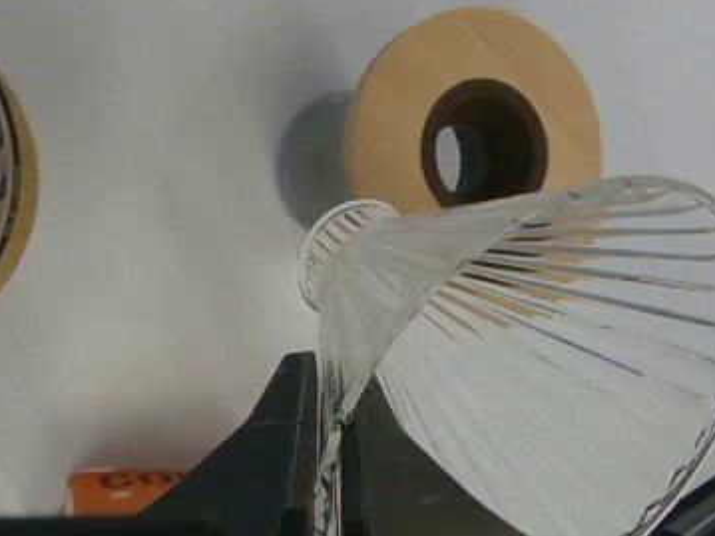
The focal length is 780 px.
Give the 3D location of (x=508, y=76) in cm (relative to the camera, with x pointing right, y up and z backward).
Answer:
(6.3, 8.0, -33.0)

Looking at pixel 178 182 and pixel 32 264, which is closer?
pixel 32 264

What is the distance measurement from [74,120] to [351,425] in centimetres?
33.7

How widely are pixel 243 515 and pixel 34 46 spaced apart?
0.370 meters

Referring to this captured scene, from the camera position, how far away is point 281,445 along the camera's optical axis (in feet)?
0.324

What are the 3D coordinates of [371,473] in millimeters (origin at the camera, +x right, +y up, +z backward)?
(2, -24, -90)

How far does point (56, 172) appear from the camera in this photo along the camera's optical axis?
392 millimetres

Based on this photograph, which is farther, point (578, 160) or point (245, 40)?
point (245, 40)

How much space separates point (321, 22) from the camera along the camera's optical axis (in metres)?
0.445

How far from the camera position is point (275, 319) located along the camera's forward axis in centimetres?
44.3

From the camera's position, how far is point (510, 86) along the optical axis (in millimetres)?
329

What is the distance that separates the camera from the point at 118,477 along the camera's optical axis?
39.9cm

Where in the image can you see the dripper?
(552,351)

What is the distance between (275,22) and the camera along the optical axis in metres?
0.434

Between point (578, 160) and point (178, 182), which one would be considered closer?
point (578, 160)

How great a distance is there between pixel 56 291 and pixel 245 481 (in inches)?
13.40

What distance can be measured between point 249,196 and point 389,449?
0.347 m

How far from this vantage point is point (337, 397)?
120 millimetres
